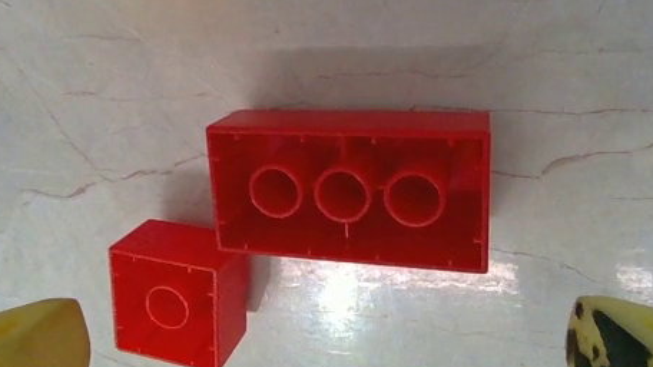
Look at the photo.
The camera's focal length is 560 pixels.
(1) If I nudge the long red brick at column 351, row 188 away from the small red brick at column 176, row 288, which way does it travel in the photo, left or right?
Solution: right
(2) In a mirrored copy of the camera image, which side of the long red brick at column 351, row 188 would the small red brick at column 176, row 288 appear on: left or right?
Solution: right
